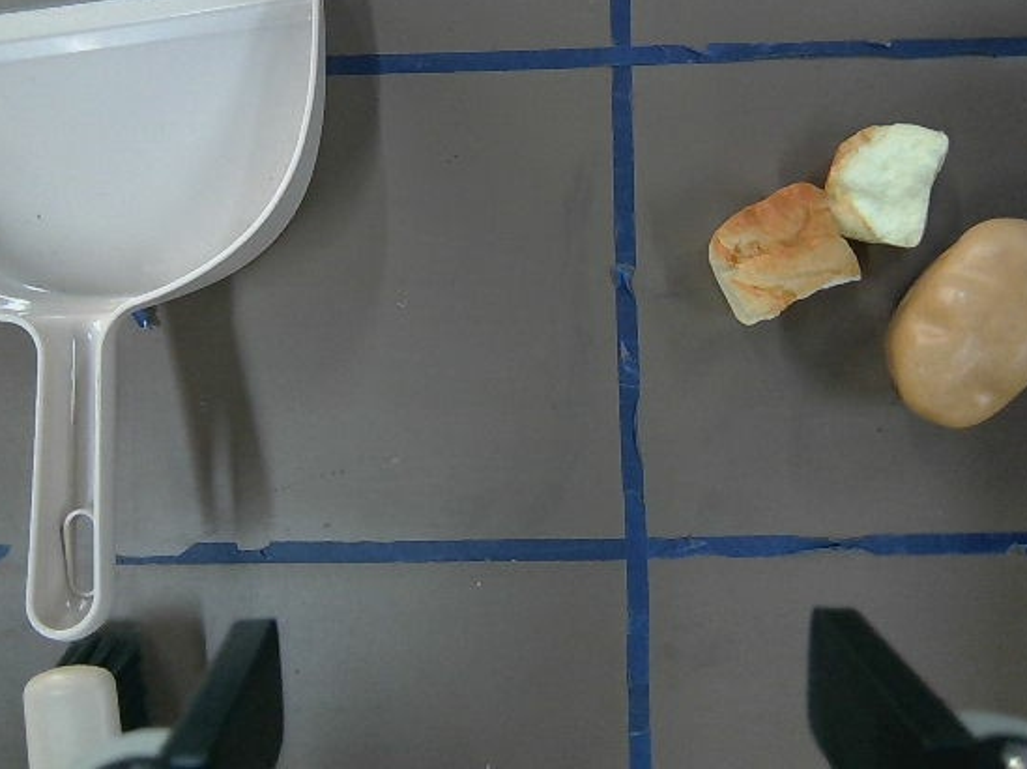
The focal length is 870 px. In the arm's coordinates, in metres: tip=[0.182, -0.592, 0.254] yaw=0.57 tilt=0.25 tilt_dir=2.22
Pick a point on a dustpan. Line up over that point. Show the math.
Dustpan: at (85, 161)
Where the gripper would land: (516, 520)
Error right in the image ≈ -0.207 m
Error up in the image ≈ 0.178 m
Image right, in the arm's axes = (cos(yaw), sin(yaw)) = (cos(0.57), sin(0.57)) = (0.842, 0.540)
Image up, in the arm's axes = (-sin(yaw), cos(yaw)) = (-0.540, 0.842)
Move = error right * image right + error up * image up = -0.207 * (0.842, 0.540) + 0.178 * (-0.540, 0.842) = (-0.270, 0.038) m
Target = tip + move = (0.182, -0.592) + (-0.270, 0.038) = (-0.088, -0.554) m
Length of the move = sqrt((-0.270)^2 + 0.038^2) = 0.273 m
Lined up to begin with (within 0.02 m)? 0.273 >= 0.02, so no
